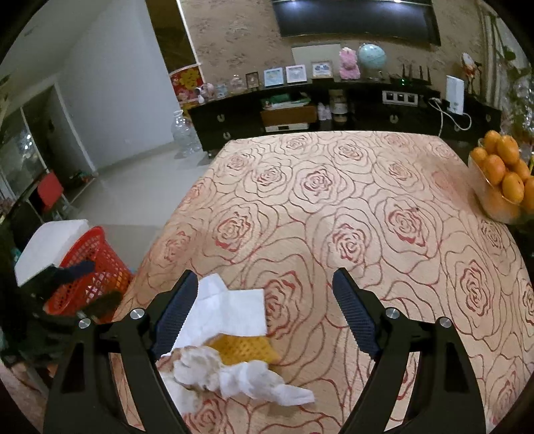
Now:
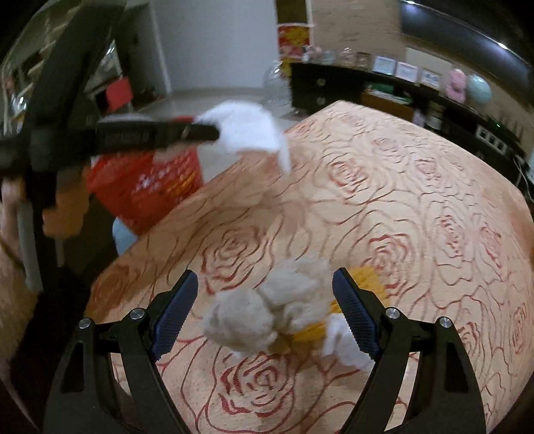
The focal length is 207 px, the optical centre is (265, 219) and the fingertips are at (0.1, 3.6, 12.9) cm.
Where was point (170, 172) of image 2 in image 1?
[108, 273]
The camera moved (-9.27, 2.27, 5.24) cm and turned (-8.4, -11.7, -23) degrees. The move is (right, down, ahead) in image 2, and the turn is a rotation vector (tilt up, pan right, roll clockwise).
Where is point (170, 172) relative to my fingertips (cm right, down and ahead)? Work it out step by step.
Match in image 1: (108, 273)
Lens distortion: too large to triangulate
Depth: about 23.4 cm
Right of the camera: about -11.9 cm
Down from the camera: about -5.9 cm
Offset = (right, down, depth) - fingertips = (-11.9, -5.9, 23.4) - (0.1, 3.6, 12.9) = (-12.0, -9.5, 10.5) cm
Between the fingers? no
